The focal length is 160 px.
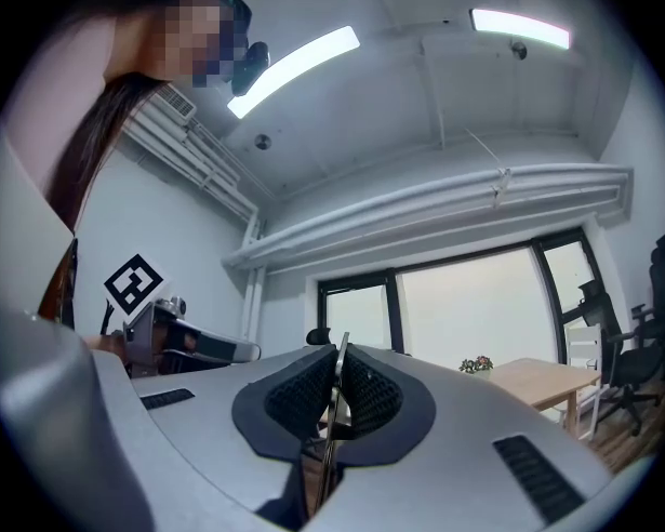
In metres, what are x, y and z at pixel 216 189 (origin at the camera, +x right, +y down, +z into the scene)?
(-1.488, -0.974, 1.737)

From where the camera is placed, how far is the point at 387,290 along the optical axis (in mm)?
1654

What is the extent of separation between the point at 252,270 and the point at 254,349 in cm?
216.5

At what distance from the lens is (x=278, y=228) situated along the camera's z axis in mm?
2318

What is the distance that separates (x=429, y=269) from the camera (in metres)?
1.60

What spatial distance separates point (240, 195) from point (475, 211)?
2.67 metres

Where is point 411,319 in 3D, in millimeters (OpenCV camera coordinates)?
(806, 550, 1525)

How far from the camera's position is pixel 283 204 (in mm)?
2518

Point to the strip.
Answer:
(338, 363)

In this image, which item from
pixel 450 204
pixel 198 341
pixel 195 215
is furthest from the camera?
pixel 195 215

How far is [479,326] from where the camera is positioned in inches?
46.02

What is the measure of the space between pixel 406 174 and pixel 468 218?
2.757 feet

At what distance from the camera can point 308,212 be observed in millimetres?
2126

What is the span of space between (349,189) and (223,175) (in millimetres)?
1637

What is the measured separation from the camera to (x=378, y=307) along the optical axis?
1.70 metres

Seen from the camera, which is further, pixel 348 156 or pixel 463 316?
pixel 348 156

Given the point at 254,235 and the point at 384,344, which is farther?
the point at 254,235

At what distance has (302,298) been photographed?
1.82 m
